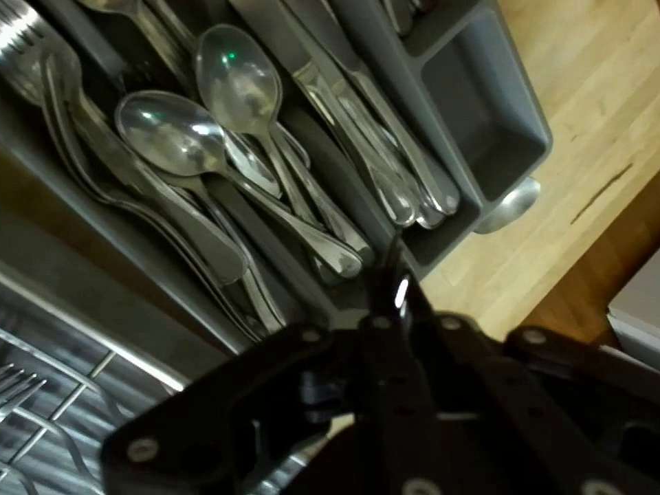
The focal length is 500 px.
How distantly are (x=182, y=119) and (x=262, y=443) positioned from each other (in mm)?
195

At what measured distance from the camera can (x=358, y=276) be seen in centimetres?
36.5

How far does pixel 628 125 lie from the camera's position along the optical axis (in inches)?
18.59

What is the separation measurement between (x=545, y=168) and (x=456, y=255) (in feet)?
0.356

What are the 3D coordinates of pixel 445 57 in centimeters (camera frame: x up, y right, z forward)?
(13.0, 7.8, 35.2)

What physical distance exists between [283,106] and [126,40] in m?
0.093

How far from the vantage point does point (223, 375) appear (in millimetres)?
104

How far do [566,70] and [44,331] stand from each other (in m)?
0.420

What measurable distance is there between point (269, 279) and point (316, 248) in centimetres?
3.8

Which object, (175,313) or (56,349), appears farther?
(175,313)

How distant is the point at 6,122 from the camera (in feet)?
0.723

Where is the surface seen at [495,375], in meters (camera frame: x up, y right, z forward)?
(-0.025, 0.032, 0.101)

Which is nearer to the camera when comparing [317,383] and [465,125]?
[317,383]

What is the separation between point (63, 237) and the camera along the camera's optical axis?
278 mm

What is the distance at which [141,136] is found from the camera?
252 mm

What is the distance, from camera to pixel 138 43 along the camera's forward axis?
0.818ft

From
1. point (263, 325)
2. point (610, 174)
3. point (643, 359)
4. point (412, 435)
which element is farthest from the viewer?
point (643, 359)

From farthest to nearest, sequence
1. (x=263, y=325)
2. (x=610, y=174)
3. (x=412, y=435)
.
1. (x=610, y=174)
2. (x=263, y=325)
3. (x=412, y=435)

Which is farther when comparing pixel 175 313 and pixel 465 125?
pixel 465 125

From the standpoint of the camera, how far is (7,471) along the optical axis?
0.258 meters

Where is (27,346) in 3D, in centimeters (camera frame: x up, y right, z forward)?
(-5.0, -15.3, 24.3)

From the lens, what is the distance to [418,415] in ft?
0.289

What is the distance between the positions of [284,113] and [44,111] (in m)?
0.128
